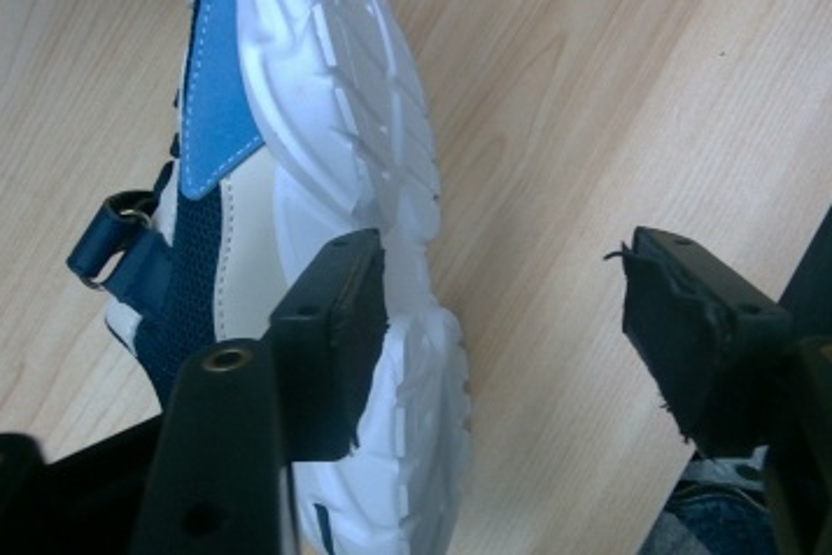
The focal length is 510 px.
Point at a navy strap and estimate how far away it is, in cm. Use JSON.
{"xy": [120, 234], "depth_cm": 14.1}
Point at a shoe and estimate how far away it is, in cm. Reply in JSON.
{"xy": [301, 166], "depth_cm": 12.3}
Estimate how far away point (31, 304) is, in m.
0.220
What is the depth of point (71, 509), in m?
0.065
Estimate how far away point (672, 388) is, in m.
0.089
